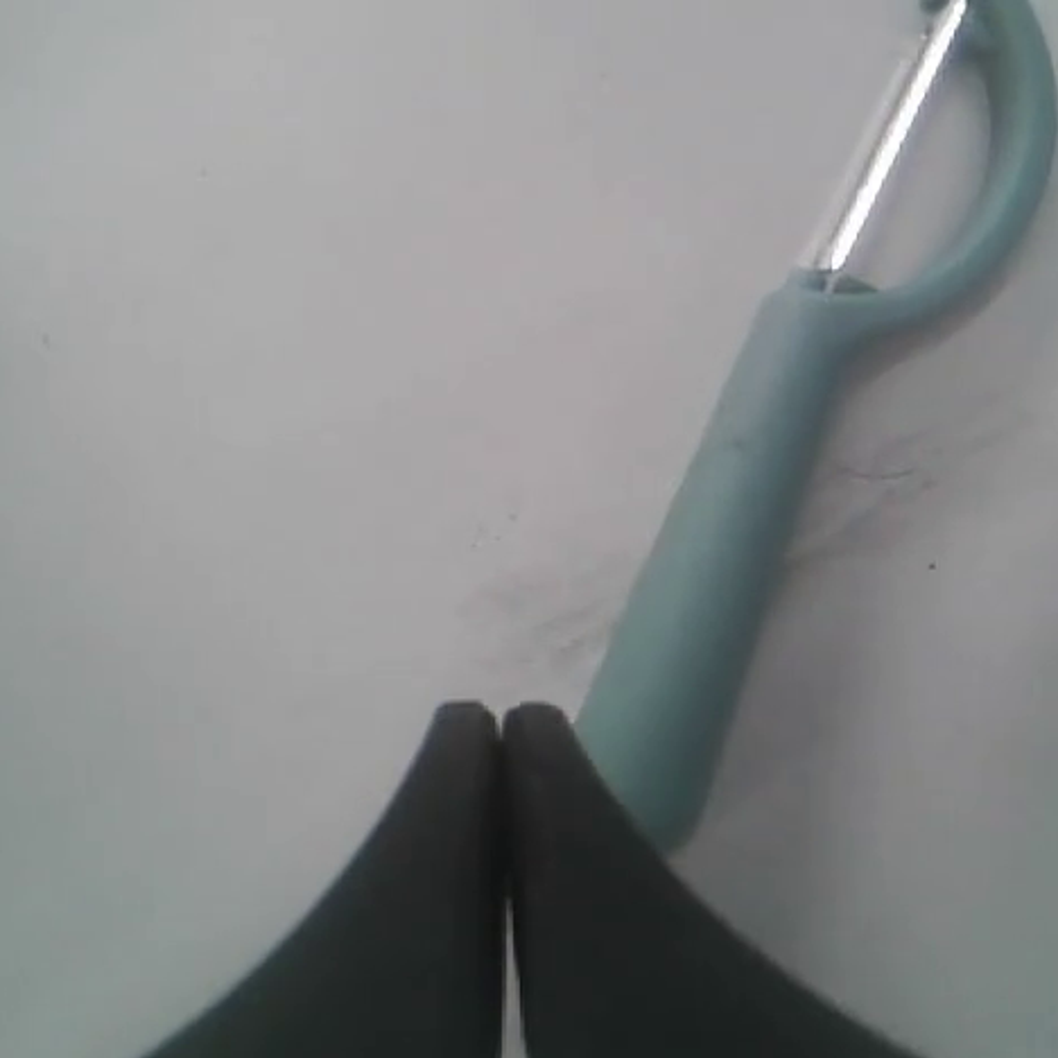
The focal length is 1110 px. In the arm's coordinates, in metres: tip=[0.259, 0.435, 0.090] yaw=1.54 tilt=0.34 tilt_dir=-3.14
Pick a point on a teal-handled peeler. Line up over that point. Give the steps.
Teal-handled peeler: pixel (661, 699)
Where the gripper would land: (487, 679)
Gap right in the image ≈ 0.027 m
Gap up in the image ≈ 0.001 m
Image right, in the arm's axes = (cos(yaw), sin(yaw)) = (cos(1.54), sin(1.54)) = (0.031, 1.000)
Image up, in the arm's axes = (-sin(yaw), cos(yaw)) = (-1.000, 0.031)
Move = gap right × image right + gap up × image up = 0.027 × (0.031, 1.000) + 0.001 × (-1.000, 0.031) = (0.000, 0.027) m
Target = tip + move = (0.259, 0.435) + (0.000, 0.027) = (0.259, 0.462) m
Length of the move = √(0.000² + 0.027²) = 0.027 m
Already lined up (within 0.02 m)? 0.027 ≥ 0.02, so no
